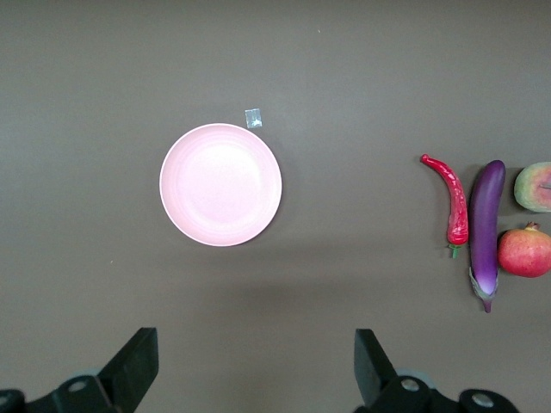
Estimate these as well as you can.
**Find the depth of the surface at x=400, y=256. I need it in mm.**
564

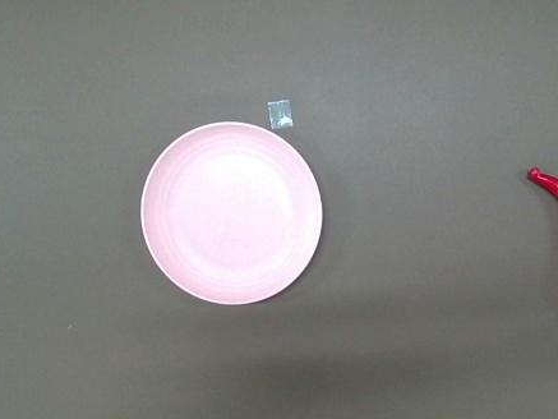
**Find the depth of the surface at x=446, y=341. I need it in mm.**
544

